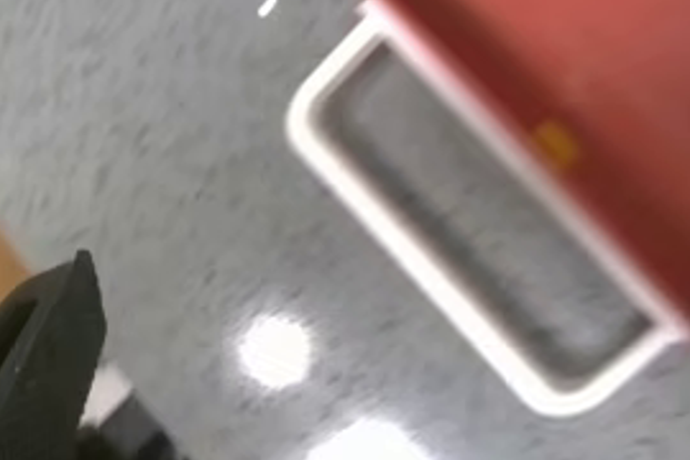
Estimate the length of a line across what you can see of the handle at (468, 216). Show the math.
Actual span ~ 14.9 cm
Edge pixels: (325, 62), (623, 382)
Span in the image = sqrt((623 - 325)**2 + (382 - 62)**2) = 437 px
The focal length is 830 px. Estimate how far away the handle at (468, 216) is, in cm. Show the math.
Distance from the camera = focal length * actual span / span in the image = 830 * 14.9 / 437 = 28.3 cm
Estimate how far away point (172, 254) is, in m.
0.342
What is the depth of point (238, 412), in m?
0.341
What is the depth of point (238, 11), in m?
0.327
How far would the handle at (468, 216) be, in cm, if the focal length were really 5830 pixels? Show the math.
Distance from the camera = focal length * actual span / span in the image = 5830 * 14.9 / 437 = 198.8 cm
